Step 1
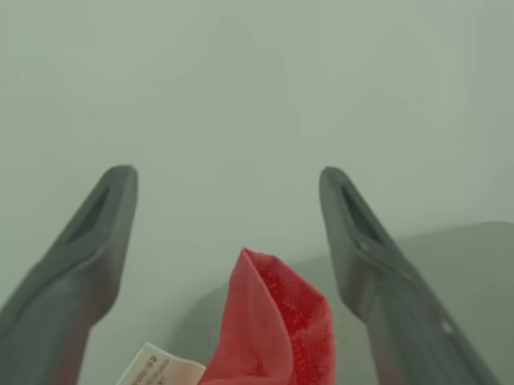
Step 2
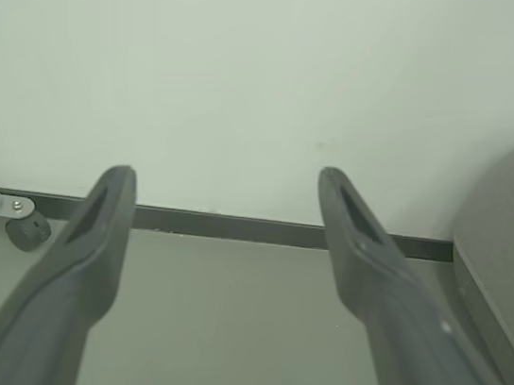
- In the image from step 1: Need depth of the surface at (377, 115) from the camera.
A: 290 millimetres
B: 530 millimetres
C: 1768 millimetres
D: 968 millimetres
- D: 968 millimetres
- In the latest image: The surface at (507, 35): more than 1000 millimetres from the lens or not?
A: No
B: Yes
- A: No
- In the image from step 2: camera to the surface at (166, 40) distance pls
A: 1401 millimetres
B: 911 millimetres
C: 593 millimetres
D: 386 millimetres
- C: 593 millimetres
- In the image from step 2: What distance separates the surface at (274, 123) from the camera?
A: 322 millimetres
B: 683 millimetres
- B: 683 millimetres
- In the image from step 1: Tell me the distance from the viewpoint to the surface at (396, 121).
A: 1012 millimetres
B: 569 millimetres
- A: 1012 millimetres
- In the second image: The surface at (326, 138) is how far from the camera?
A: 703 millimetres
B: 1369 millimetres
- A: 703 millimetres
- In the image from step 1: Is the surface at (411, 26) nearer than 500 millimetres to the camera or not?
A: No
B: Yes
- A: No
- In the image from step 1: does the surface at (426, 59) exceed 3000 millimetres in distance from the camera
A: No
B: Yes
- A: No
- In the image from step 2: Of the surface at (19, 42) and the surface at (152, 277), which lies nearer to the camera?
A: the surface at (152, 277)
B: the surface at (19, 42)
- B: the surface at (19, 42)
